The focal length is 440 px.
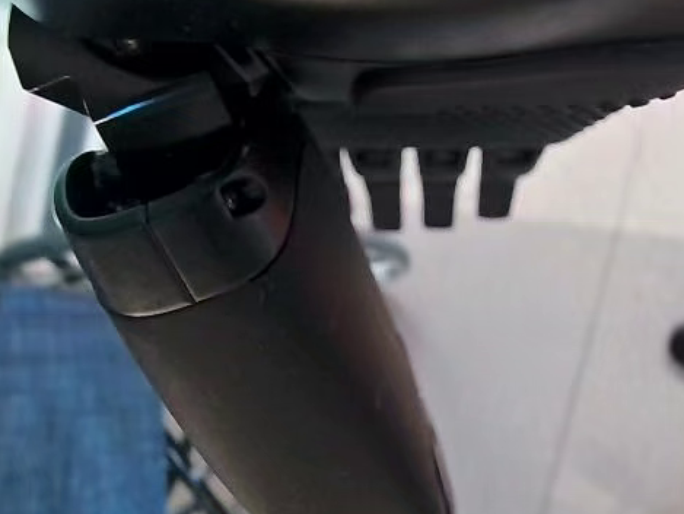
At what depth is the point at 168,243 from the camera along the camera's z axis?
0.06 meters

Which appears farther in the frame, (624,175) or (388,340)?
(624,175)

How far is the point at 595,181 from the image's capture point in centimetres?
55.2

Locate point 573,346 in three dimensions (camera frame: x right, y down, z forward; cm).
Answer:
(33.6, 13.0, 60.7)

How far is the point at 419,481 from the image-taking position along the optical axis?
0.284ft

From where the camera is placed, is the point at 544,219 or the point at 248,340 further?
the point at 544,219

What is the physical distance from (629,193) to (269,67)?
1.963 feet

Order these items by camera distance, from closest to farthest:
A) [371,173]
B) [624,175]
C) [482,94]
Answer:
[482,94] < [371,173] < [624,175]

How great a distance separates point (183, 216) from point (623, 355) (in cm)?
66.3

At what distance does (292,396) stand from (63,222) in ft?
0.14

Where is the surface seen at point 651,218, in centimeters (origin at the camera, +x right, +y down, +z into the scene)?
(38.5, -4.9, 52.1)

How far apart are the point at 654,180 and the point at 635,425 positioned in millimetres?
332

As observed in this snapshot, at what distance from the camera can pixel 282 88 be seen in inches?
2.69

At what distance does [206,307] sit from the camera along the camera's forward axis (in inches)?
2.61

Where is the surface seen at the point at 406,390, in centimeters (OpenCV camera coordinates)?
(1.3, 2.6, 8.5)

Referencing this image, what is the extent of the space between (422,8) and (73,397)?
385 millimetres

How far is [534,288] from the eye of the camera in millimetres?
631

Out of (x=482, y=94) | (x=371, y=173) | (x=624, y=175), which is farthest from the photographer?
(x=624, y=175)

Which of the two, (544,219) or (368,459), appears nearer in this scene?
(368,459)

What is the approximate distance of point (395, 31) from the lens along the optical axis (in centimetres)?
5.5

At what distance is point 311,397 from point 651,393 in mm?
657

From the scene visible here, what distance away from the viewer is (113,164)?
67 mm

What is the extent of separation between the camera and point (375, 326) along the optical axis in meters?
0.08
